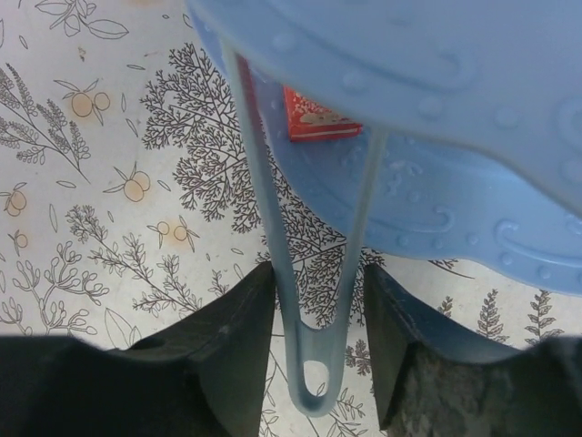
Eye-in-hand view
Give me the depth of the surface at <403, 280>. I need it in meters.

0.16 m

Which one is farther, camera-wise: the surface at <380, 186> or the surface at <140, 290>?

the surface at <140, 290>

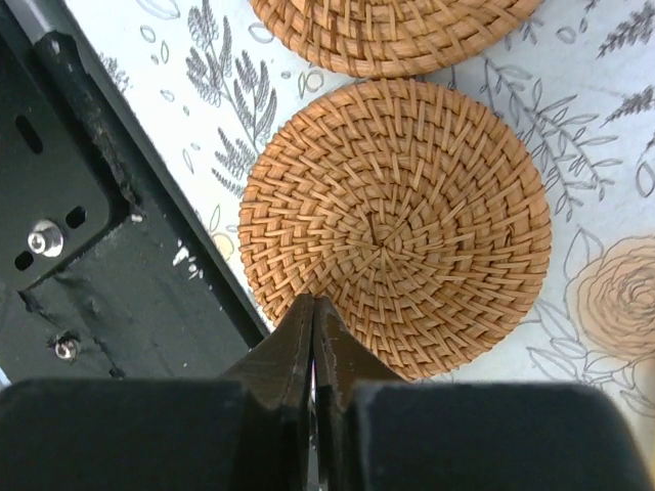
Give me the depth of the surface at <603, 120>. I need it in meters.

0.13 m

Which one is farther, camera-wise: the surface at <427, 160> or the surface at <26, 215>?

the surface at <26, 215>

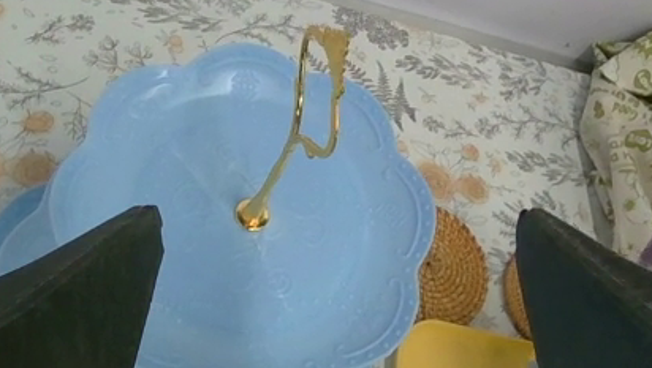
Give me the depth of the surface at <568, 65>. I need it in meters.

0.75 m

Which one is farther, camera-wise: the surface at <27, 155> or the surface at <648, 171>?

the surface at <648, 171>

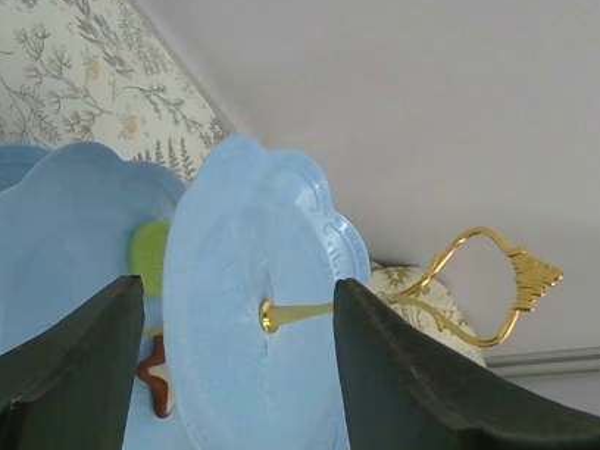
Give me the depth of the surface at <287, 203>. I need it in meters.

0.30 m

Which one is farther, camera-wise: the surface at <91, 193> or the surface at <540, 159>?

the surface at <540, 159>

